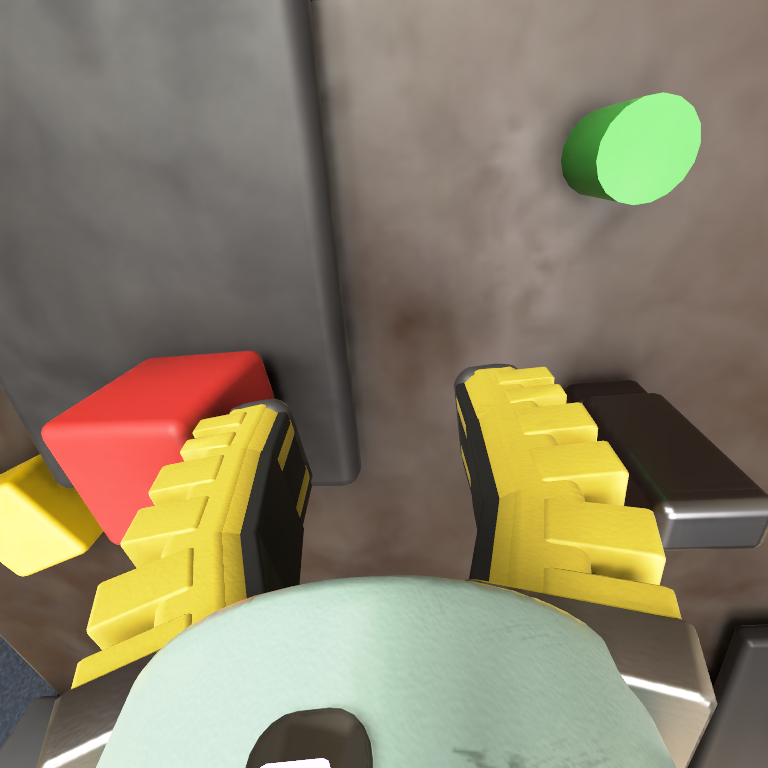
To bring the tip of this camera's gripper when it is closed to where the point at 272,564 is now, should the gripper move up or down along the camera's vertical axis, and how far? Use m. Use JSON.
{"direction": "down", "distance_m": 0.018}

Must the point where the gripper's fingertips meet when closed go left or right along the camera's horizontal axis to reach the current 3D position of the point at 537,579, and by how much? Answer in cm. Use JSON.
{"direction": "right", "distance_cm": 2.3}

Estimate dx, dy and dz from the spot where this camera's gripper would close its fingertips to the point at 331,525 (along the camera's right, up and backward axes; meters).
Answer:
(-0.027, -0.058, -0.109)

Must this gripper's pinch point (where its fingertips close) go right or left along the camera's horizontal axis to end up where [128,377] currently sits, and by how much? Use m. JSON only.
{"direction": "left", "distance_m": 0.087}

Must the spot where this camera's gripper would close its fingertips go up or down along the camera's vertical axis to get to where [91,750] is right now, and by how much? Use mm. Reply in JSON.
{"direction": "down", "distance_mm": 24}

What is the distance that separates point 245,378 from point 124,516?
0.057m

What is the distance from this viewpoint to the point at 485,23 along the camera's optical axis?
123 mm

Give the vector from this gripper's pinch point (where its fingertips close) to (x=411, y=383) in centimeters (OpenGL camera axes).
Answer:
(1.3, 1.9, -6.4)

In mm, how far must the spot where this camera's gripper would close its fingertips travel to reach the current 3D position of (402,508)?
111

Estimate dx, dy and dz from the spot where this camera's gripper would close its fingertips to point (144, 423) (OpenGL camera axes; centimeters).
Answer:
(-6.3, 0.8, 0.5)

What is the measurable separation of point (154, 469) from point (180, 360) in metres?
0.047

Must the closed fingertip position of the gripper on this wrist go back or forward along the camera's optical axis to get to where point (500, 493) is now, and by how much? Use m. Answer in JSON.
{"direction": "back", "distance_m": 0.041}

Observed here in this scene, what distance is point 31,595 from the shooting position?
0.890 feet

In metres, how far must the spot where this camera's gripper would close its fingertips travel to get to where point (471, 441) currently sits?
0.034

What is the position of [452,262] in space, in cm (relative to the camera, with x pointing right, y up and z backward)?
(2.6, 4.6, -15.6)

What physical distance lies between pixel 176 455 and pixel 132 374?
51 mm

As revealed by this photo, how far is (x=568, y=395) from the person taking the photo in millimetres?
172

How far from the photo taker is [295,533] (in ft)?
0.345

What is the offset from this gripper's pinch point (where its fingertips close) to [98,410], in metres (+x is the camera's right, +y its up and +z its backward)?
(-0.083, 0.011, -0.006)

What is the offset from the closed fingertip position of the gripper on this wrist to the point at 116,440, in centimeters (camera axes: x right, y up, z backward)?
(-7.2, 0.3, 0.3)
